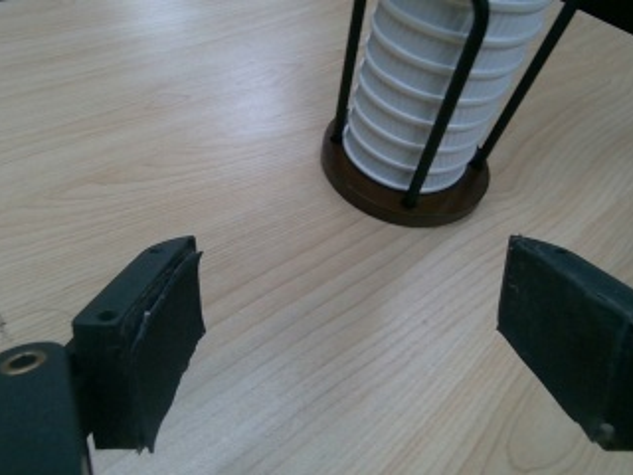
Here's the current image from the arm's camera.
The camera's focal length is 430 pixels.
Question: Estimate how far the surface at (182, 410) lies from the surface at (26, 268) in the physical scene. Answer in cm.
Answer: 10.3 centimeters

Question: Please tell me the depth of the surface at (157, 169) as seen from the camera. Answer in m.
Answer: 0.249 meters

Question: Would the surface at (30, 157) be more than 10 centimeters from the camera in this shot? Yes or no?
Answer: Yes

